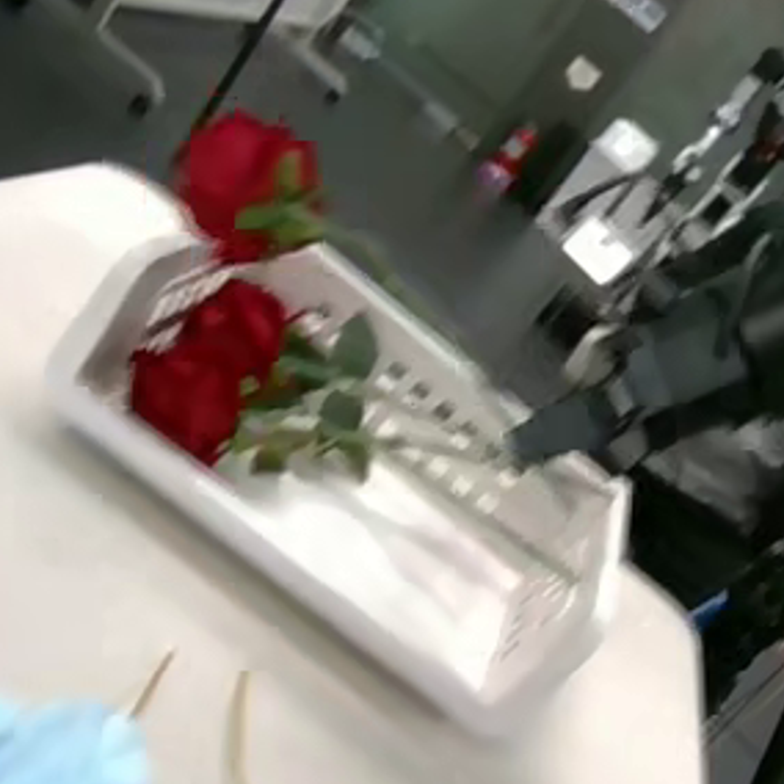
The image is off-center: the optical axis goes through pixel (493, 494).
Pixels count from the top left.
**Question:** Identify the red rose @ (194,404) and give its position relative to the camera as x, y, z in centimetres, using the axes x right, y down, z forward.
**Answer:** (-17.8, -5.4, 64.6)

